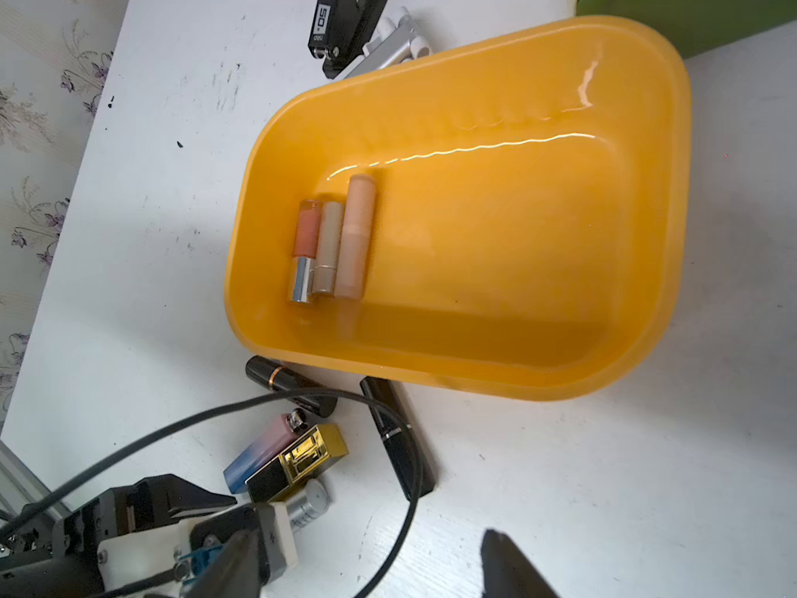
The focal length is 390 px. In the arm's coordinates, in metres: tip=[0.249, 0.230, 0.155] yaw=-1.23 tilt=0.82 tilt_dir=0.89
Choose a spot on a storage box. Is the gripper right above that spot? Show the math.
Storage box: at (525, 258)
Spot straight below the gripper: (491, 479)
Offset right in the image ≈ 0.027 m
Offset up in the image ≈ 0.119 m
Image right, in the arm's axes = (cos(yaw), sin(yaw)) = (cos(-1.23), sin(-1.23)) = (0.334, -0.942)
Image up, in the arm's axes = (-sin(yaw), cos(yaw)) = (0.942, 0.334)
Move = offset right × image right + offset up × image up = 0.027 × (0.334, -0.942) + 0.119 × (0.942, 0.334) = (0.121, 0.014) m
Goal = tip + move = (0.249, 0.230) + (0.121, 0.014) = (0.370, 0.244) m
Length of the move = √(0.121² + 0.014²) = 0.122 m
Lined up (within 0.02 m)? 0.122 ≥ 0.02, so no
